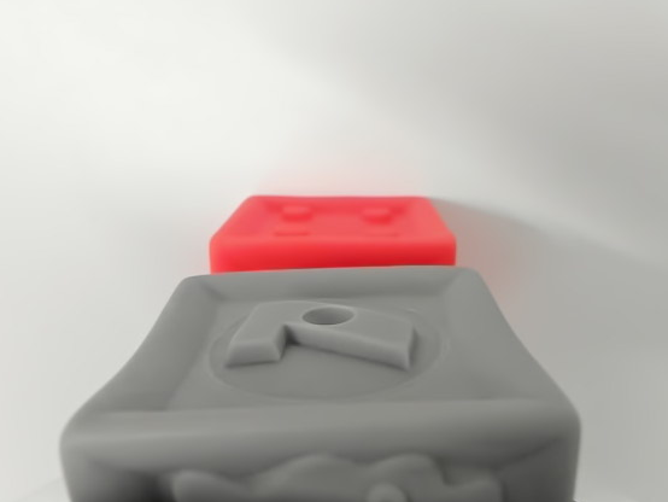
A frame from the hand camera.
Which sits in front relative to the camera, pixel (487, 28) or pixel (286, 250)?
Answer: Pixel (286, 250)
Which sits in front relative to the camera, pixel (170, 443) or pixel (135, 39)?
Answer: Pixel (170, 443)
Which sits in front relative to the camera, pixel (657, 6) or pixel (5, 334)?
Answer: Pixel (657, 6)
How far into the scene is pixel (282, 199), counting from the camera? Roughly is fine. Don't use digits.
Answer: One hundred eighty-one millimetres
